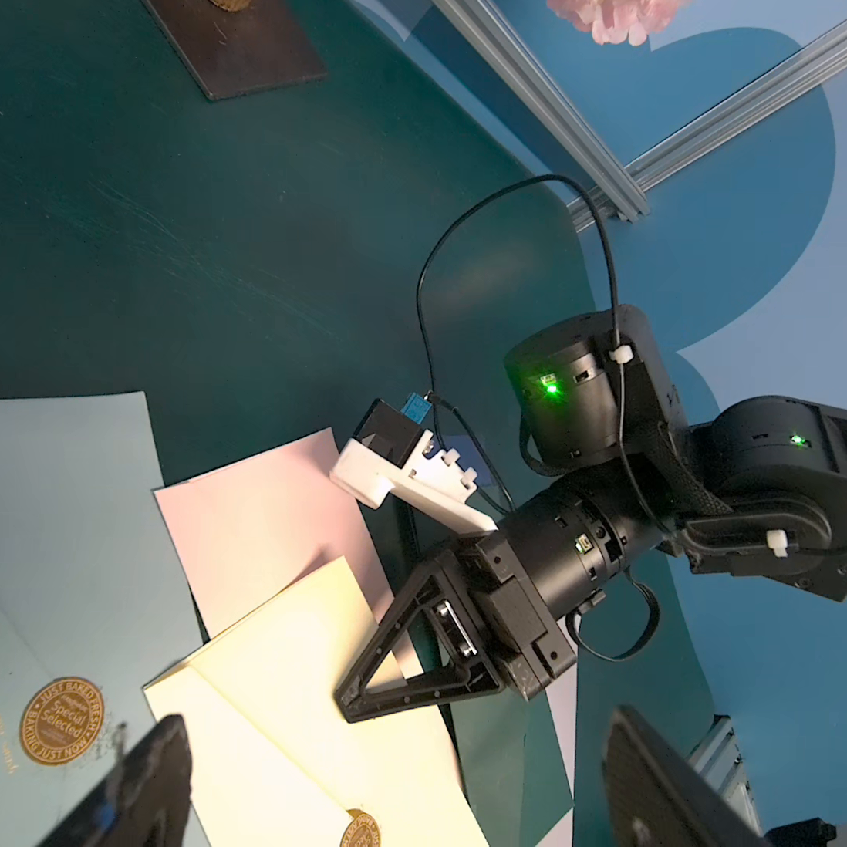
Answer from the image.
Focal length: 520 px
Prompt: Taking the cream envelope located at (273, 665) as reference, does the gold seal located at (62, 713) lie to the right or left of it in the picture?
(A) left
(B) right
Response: A

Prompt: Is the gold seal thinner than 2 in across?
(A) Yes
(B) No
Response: A

